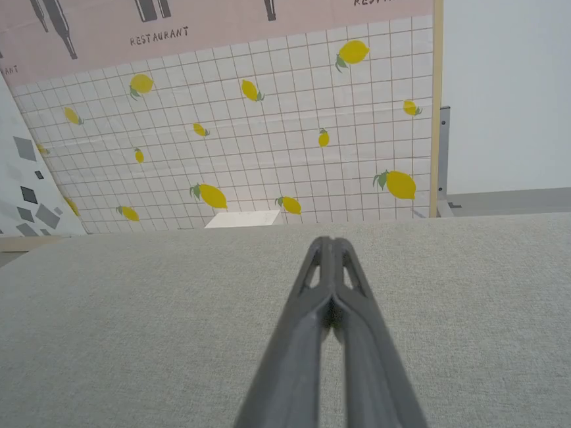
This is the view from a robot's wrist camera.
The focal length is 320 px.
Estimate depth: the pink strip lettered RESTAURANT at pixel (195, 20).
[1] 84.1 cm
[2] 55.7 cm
[1]

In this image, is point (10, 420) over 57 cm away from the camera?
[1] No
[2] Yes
[1]

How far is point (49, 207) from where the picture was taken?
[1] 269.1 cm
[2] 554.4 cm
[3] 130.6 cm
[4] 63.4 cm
[3]

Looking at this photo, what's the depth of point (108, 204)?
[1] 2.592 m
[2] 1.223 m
[2]

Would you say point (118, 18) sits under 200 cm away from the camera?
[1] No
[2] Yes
[2]

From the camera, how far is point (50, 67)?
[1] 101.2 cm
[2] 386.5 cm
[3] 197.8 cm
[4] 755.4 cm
[1]

